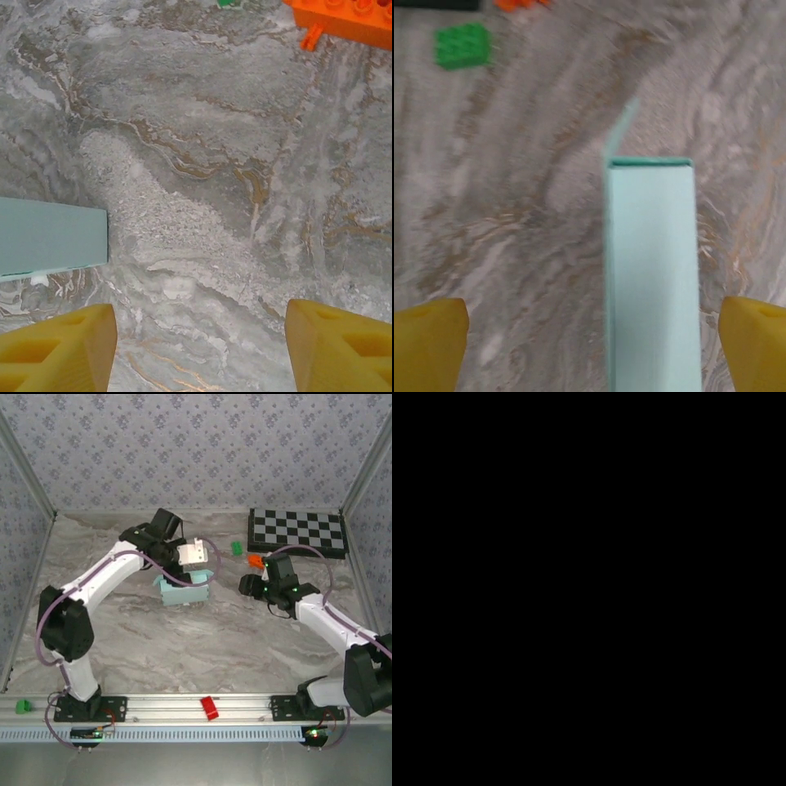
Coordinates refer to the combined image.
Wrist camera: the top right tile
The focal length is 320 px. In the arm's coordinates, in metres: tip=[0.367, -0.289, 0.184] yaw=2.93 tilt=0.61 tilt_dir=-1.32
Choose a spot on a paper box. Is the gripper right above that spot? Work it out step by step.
Paper box: pixel (651, 269)
Going straight down, the gripper lands at: (630, 282)
Error right in the picture: about 0.010 m
Error up in the picture: about 0.006 m
Picture right, in the arm's axes = (cos(yaw), sin(yaw)) = (cos(2.93), sin(2.93)) = (-0.978, 0.210)
Picture up, in the arm's axes = (-sin(yaw), cos(yaw)) = (-0.210, -0.978)
Move = error right * picture right + error up * picture up = 0.010 * (-0.978, 0.210) + 0.006 * (-0.210, -0.978) = (-0.011, -0.004) m
New position = tip + move = (0.367, -0.289) + (-0.011, -0.004) = (0.356, -0.293) m
Distance to move = sqrt((-0.011)^2 + (-0.004)^2) = 0.012 m
Lined up (within 0.02 m)? 0.012 < 0.02, so yes
